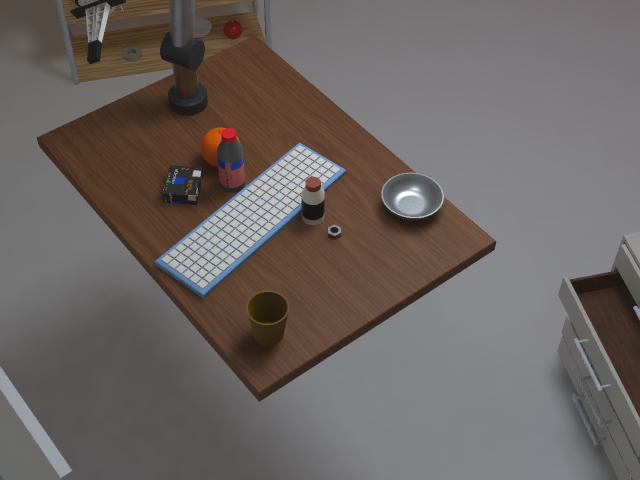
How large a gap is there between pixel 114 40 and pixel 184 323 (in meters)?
1.353

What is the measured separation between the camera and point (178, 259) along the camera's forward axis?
2.001 m

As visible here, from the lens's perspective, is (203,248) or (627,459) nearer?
(203,248)

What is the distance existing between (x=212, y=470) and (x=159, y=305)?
1.898ft

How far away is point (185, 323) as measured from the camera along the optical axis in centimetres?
304.2

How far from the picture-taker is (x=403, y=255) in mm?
2035

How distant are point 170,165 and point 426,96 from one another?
1743 millimetres

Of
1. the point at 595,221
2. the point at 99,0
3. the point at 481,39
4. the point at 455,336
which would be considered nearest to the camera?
the point at 99,0

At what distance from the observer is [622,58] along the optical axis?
3861 millimetres

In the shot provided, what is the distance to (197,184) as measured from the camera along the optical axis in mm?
2118

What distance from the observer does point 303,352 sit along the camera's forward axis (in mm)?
1882

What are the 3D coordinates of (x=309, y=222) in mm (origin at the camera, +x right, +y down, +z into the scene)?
(-21, -35, 2080)

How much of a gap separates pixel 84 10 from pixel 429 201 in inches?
30.62

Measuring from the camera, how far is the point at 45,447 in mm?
1601

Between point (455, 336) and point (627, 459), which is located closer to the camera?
point (627, 459)

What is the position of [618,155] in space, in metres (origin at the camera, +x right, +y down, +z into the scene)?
(1.017, -0.288, 3.522)

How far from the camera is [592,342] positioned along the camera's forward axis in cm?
258.7

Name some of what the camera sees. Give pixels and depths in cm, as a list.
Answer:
- bowl (412, 196): 213.4 cm
